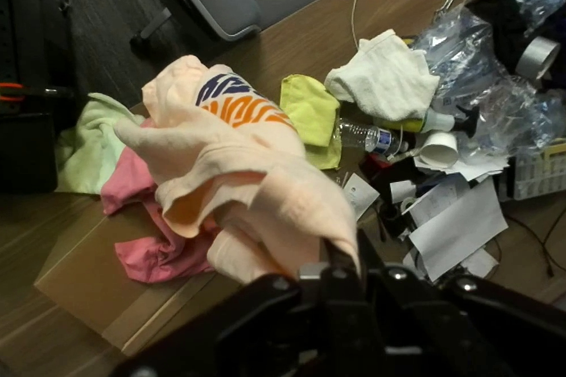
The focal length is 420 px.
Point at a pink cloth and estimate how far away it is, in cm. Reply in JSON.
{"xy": [160, 260], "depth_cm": 67.9}
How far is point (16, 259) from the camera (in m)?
0.88
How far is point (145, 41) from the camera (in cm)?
147.4
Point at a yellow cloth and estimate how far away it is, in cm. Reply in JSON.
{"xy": [309, 104], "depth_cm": 98.5}
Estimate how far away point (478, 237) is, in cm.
122.0
